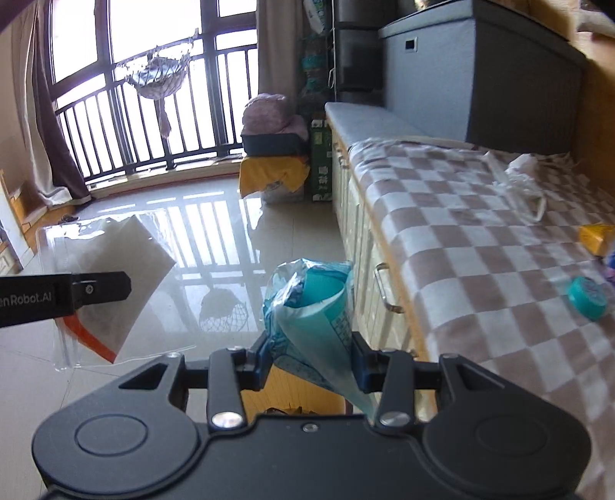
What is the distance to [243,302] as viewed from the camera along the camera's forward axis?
3.175ft

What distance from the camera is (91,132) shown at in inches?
62.09

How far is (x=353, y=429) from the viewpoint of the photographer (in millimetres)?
54

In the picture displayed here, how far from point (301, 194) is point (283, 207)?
0.12 m

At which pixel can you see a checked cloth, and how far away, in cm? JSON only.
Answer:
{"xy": [481, 239], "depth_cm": 26.6}

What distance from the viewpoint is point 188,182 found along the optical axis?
74.02 inches

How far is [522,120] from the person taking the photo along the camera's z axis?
17.03 inches

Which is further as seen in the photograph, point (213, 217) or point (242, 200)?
point (242, 200)

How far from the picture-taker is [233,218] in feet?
4.69

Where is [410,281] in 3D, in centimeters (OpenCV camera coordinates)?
(8.4, 1.2, 24.1)

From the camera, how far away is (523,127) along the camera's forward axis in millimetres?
441

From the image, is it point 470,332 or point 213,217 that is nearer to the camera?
point 470,332

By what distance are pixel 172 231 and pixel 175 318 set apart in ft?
2.10

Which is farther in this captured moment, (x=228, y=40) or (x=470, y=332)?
(x=228, y=40)

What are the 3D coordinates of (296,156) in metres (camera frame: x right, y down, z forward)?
(-0.086, -0.534, 1.302)

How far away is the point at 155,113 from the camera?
1.60 meters

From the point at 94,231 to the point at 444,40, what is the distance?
0.72 meters

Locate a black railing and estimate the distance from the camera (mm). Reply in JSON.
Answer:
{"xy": [154, 131], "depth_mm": 1686}

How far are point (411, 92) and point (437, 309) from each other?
776mm
